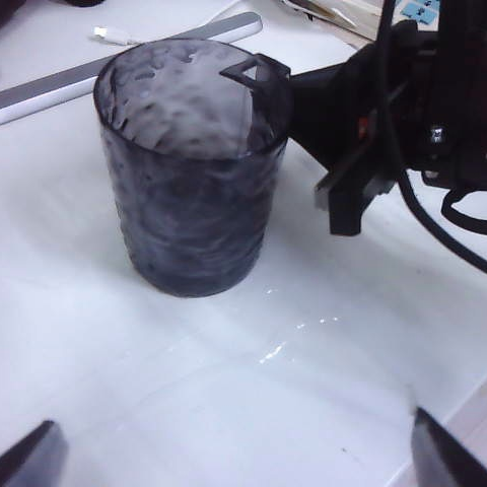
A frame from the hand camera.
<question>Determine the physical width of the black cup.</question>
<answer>0.066 meters.</answer>
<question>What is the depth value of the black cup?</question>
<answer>0.218 meters.</answer>
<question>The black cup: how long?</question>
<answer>0.119 meters.</answer>
